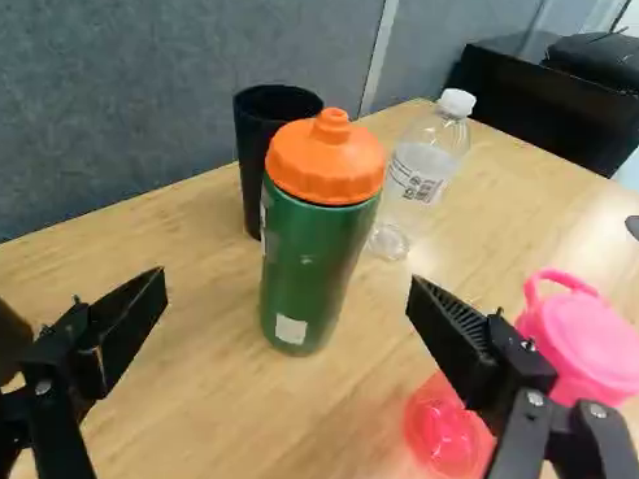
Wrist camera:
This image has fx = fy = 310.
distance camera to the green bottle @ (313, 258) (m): 0.187
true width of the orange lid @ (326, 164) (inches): 2.6
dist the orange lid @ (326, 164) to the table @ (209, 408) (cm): 22.3
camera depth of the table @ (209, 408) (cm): 25.2
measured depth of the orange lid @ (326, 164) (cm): 15.7
